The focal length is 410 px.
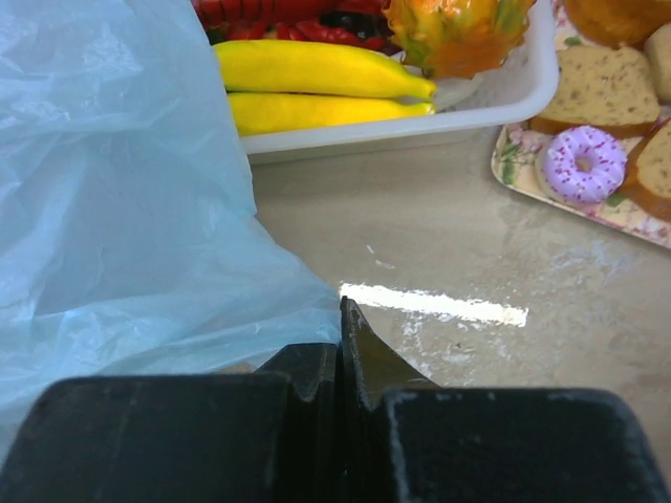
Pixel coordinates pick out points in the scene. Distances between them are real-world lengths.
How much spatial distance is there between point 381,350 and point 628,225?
0.359m

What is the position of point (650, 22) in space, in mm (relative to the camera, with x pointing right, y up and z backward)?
(266, 204, -354)

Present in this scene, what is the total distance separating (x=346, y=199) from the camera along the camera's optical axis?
15.16 inches

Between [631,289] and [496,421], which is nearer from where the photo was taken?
[496,421]

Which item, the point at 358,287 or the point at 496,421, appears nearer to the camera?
the point at 496,421

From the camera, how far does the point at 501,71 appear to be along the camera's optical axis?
31.2 cm

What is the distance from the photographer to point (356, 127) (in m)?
0.285

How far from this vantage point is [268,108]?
0.956 ft

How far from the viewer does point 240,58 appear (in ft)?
0.875

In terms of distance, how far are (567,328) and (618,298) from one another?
0.169 ft

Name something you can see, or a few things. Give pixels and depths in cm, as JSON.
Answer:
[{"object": "bananas", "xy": [315, 68], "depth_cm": 29.6}, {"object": "basket", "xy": [419, 128], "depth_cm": 28.2}]

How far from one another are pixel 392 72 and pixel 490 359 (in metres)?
0.243

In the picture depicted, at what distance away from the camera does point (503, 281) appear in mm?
360

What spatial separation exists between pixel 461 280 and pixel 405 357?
84 millimetres

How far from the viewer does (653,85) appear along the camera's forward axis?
352 mm

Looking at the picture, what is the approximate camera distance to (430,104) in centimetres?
29.4

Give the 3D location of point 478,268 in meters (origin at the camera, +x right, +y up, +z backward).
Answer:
(0.119, -0.010, -0.363)

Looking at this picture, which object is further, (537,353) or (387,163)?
(387,163)
